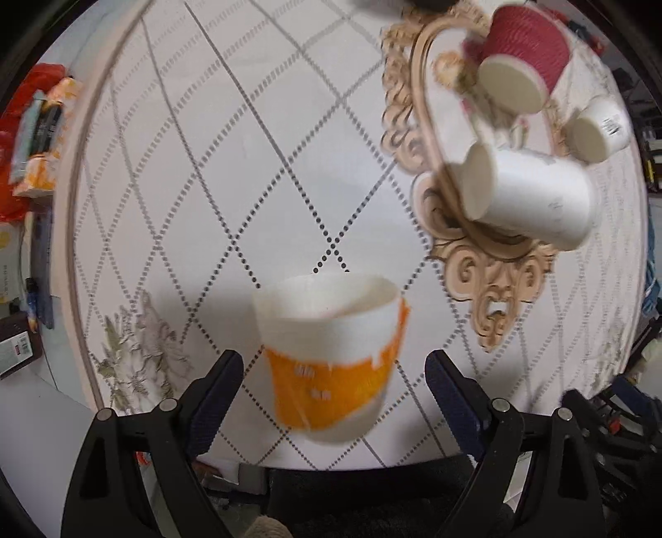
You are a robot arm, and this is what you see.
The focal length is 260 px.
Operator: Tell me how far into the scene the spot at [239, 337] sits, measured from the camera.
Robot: That's 17.2 cm.
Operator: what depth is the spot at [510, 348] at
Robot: I'd say 18.1 cm.
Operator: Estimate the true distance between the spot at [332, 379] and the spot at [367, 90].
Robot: Looks like 18.6 cm.
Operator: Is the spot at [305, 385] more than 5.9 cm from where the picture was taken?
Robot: Yes.
